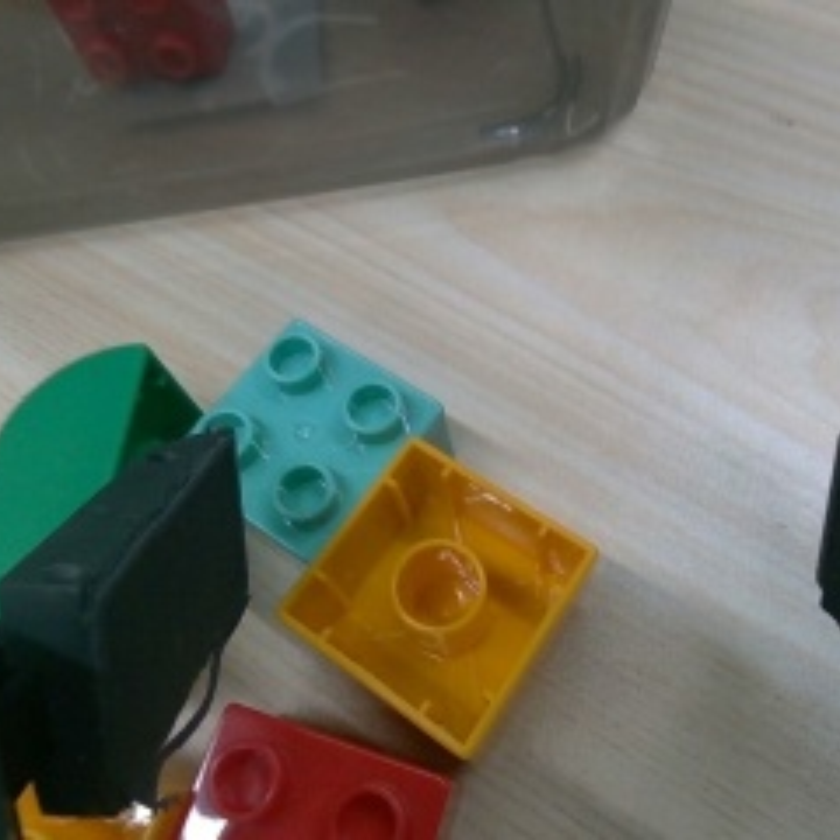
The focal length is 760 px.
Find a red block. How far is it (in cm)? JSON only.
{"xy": [141, 40], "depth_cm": 16.9}
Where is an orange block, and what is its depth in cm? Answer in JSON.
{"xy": [432, 596], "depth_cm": 10.7}
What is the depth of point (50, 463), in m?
0.105
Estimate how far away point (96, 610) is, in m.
0.061
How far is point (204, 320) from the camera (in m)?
0.153
